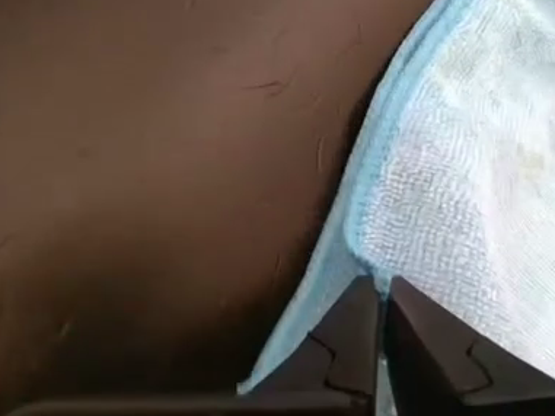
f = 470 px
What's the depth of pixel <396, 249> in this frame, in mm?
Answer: 123 millimetres
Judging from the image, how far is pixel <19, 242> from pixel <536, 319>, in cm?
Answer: 14.4 centimetres
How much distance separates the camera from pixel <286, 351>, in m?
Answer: 0.111 metres
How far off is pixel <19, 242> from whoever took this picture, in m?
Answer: 0.099 metres
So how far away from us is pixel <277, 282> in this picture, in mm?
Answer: 117 millimetres
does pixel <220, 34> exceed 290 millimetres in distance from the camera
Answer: nope
